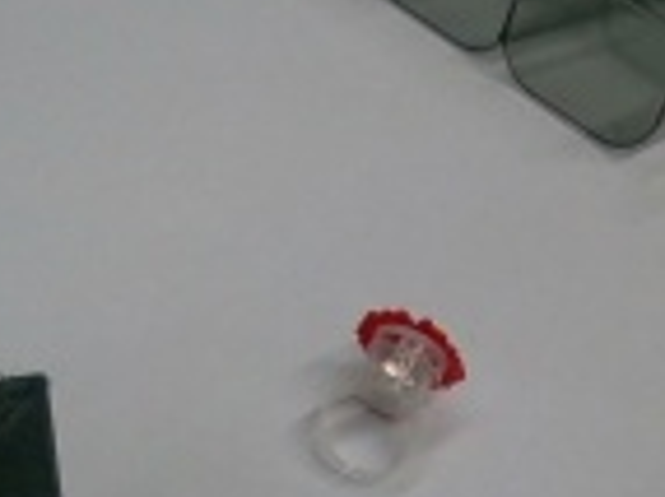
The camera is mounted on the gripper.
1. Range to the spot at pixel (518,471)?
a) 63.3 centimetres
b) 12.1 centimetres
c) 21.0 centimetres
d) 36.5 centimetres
c)
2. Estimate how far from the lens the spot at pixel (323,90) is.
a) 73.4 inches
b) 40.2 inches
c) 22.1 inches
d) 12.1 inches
d)
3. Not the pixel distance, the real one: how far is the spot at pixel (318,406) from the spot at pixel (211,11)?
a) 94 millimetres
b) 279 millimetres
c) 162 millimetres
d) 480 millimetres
c)
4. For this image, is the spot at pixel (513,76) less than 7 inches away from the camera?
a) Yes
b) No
b)
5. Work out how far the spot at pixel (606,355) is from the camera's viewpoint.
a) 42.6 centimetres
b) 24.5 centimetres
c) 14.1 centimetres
b)
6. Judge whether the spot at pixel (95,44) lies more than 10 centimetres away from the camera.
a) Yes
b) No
a)
